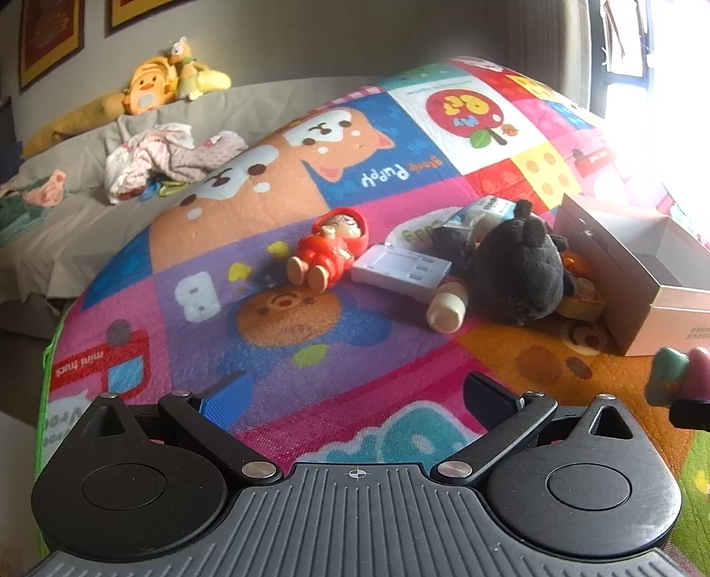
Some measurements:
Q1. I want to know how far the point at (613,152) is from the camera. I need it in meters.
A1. Roughly 0.442m

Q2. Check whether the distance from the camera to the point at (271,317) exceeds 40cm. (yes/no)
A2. No

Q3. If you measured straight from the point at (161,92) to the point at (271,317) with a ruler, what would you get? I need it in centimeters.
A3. Roughly 134.2cm

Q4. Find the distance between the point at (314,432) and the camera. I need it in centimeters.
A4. Roughly 17.4cm

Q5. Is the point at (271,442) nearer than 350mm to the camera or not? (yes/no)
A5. Yes

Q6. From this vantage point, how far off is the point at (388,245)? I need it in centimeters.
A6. Roughly 31.5cm

